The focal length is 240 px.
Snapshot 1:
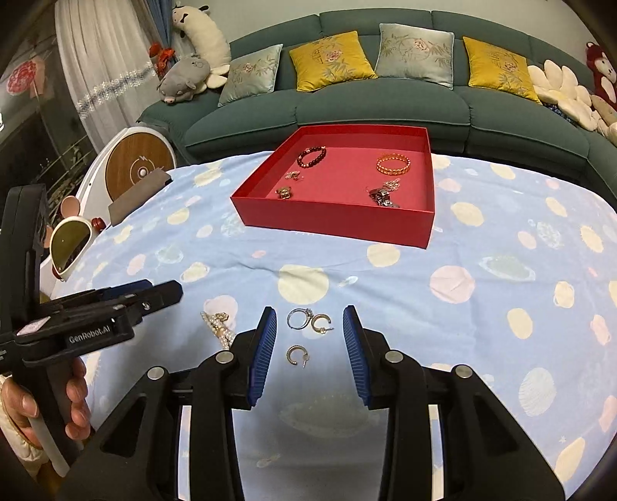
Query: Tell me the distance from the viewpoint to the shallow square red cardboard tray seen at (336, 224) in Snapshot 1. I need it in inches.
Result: 10.0 inches from the camera.
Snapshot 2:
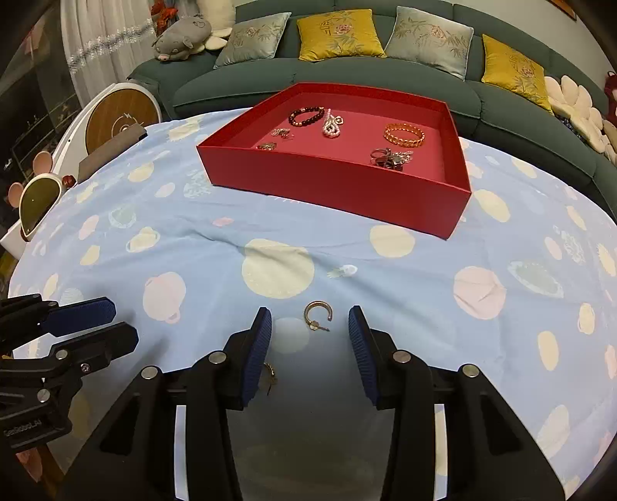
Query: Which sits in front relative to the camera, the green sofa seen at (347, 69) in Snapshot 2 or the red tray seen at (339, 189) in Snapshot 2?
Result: The nearer one is the red tray.
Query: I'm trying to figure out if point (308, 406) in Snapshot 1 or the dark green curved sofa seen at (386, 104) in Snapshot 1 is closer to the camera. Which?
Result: That's point (308, 406) in Snapshot 1.
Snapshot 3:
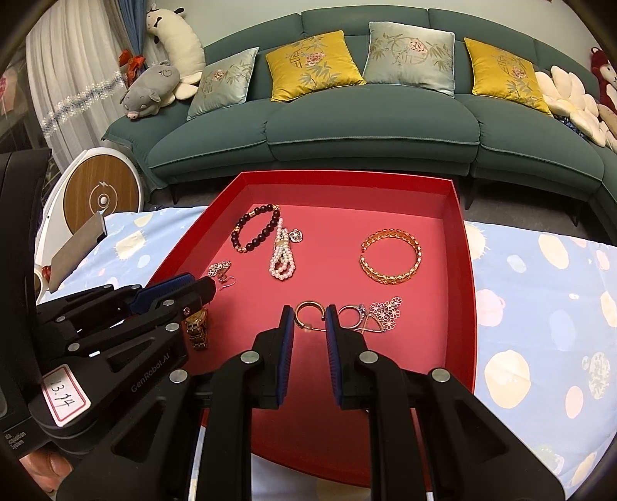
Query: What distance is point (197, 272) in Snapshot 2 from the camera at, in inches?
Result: Its depth is about 6.5 inches.
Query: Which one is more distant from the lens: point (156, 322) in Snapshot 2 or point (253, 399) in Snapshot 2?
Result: Point (156, 322) in Snapshot 2, by depth.
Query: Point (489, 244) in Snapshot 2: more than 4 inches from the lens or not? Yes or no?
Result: yes
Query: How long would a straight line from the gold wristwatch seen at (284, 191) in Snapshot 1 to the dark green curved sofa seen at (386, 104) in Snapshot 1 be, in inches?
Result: It comes to 27.1 inches.
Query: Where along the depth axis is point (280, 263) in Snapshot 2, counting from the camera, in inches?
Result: Around 6.5 inches.
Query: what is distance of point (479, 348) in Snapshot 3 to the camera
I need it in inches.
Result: Roughly 5.1 inches from the viewpoint.
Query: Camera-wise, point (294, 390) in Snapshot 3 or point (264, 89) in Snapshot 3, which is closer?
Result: point (294, 390) in Snapshot 3
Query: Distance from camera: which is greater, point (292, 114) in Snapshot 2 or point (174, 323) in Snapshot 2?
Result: Point (292, 114) in Snapshot 2 is further.
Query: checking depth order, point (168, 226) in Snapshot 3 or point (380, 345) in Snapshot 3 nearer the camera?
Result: The closer one is point (380, 345) in Snapshot 3.
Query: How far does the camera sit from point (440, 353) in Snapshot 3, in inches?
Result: It's roughly 5.4 inches from the lens.
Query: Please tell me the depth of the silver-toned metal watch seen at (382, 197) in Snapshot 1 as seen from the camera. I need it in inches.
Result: 10.9 inches, roughly.
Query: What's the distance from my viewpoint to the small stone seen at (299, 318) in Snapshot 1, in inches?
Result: That's 8.3 inches.
